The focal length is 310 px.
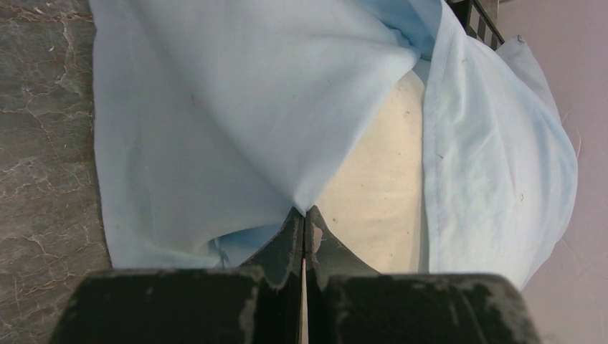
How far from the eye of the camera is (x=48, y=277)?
19.9 centimetres

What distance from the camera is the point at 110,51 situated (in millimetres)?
209

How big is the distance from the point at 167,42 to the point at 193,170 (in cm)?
7.8

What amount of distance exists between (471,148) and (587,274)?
2.099ft

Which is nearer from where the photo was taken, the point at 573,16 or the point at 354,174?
the point at 354,174

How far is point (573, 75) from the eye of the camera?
2.101 ft

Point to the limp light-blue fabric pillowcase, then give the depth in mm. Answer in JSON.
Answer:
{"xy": [215, 108], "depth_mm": 166}

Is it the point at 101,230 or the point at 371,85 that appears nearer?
the point at 371,85

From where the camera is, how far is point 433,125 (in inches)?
8.15

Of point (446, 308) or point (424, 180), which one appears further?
point (424, 180)

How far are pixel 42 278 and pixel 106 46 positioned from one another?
0.517 feet

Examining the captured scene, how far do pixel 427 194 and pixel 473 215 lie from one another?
4.2 cm

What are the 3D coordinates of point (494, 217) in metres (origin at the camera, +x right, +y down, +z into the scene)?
(0.133, 0.032, 0.221)

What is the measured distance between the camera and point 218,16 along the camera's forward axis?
17.2 cm

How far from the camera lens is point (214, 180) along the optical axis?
18.0 cm

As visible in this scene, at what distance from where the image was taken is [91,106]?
207mm

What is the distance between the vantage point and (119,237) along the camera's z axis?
0.220 metres

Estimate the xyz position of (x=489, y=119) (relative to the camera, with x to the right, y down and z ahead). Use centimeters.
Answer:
(12.5, -3.7, 21.4)
